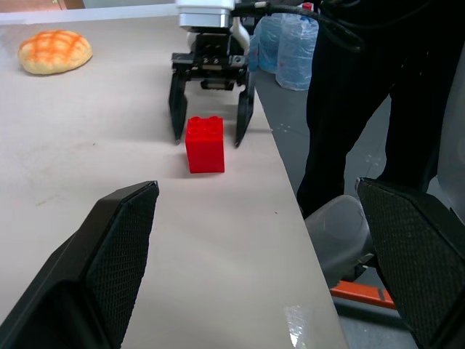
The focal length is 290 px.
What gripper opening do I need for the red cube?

2.9 cm

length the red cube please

4.5 cm

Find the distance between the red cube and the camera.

22.2 cm

